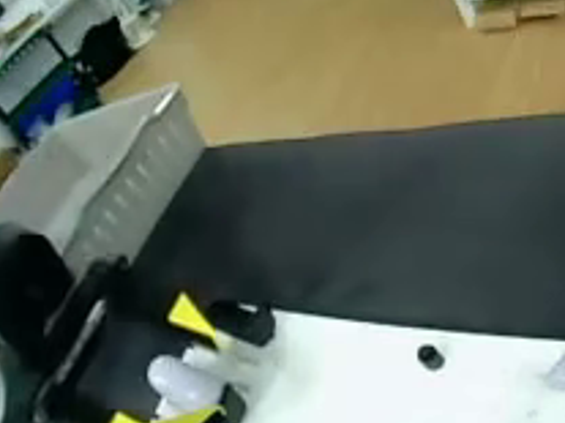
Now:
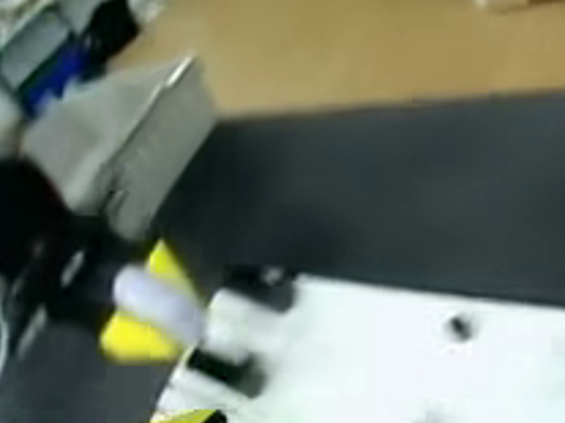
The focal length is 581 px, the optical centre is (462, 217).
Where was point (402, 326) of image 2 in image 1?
[375, 355]
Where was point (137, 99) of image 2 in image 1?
[126, 129]
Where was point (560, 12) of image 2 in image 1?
[548, 32]
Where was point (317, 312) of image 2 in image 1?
[295, 343]
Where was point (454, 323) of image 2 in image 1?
[425, 352]
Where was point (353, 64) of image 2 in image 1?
[343, 87]
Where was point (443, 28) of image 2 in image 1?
[432, 50]
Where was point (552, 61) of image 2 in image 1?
[540, 82]
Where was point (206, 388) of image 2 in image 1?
hidden
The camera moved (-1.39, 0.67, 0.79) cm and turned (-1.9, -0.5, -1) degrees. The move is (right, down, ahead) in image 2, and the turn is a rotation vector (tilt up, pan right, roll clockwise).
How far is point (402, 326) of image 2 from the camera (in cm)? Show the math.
In image 1: (375, 355)
Lens distortion: small
Without the rotation = (375, 355) rotated by (1.9, 0.5, 1) degrees = (379, 333)
Disparity in x = 379 − 402 = -23 px
Pixels from centre = 379 − 462 = -83 px
Depth = (focal length × move right − pixels from centre × move ahead) ÷ disparity = (581 × (-1.39) − (-83) × 0.79) ÷ (-23) = (-807.59 − (-65.57)) ÷ (-23) = -742.02 ÷ (-23) = 32.3 cm
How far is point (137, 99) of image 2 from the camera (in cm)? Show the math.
In image 1: (126, 129)
Lens distortion: too large to triangulate
Depth ≈ 62.4 cm
